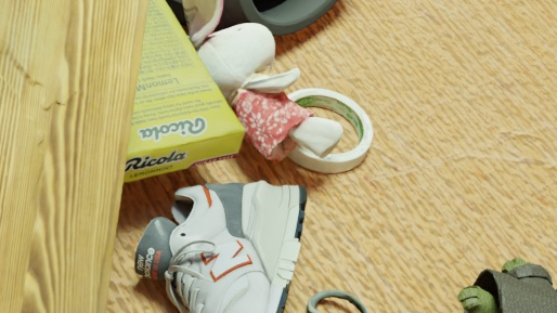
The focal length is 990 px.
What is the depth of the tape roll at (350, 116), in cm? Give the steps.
Endpoints: (292, 150), (368, 150)
Physical size ≈ 7.2 cm
Size in the image = 368 - 292 = 76 px
Depth = focal length · physical size / size in the image = 990 · 7.2 / 76 = 93.8 cm
